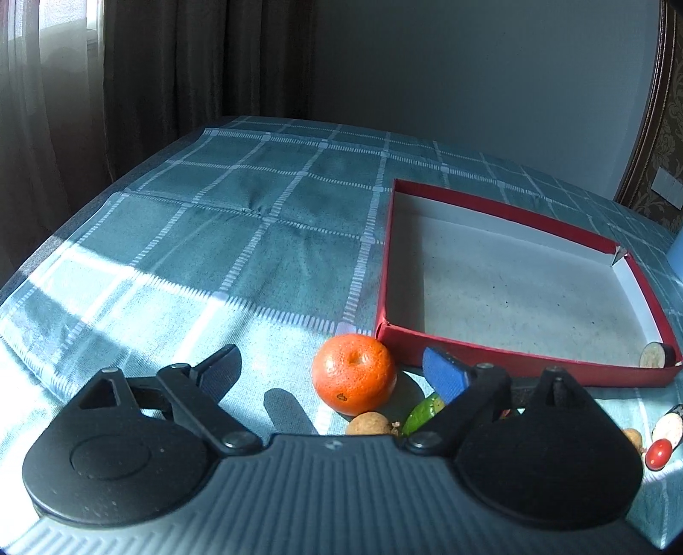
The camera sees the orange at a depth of 15.0 cm.
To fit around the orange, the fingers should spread 4.2 cm.
